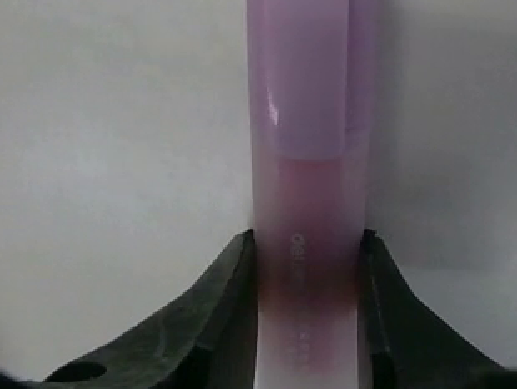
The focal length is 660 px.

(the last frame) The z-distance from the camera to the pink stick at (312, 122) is 12.5cm.
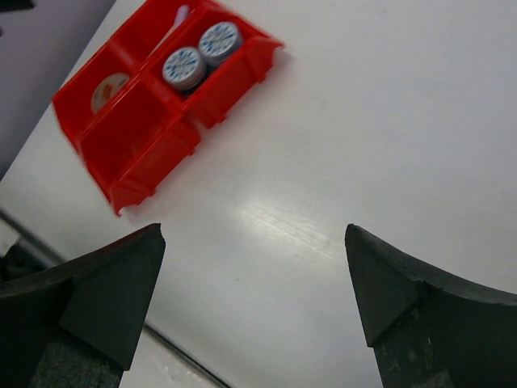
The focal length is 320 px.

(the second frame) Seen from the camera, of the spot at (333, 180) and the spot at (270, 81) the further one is the spot at (270, 81).
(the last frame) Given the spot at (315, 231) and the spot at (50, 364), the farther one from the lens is the spot at (315, 231).
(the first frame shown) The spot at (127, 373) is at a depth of 7.2cm.
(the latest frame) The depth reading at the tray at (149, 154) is 43.1cm.
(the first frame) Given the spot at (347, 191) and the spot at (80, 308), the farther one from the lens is the spot at (80, 308).
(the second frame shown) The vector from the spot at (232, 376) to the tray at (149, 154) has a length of 30.2cm.
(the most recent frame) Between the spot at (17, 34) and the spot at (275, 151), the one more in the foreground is the spot at (275, 151).
